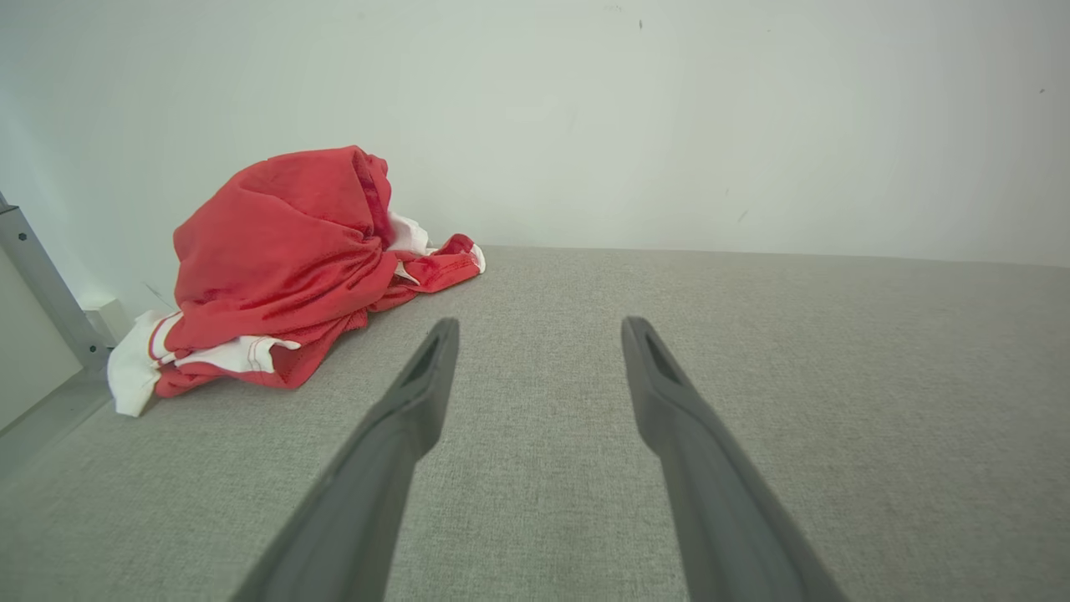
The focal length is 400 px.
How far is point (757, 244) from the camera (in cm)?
63.4
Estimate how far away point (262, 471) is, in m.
0.22
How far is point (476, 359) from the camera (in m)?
0.29
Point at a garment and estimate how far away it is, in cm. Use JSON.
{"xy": [303, 257], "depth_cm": 27.7}
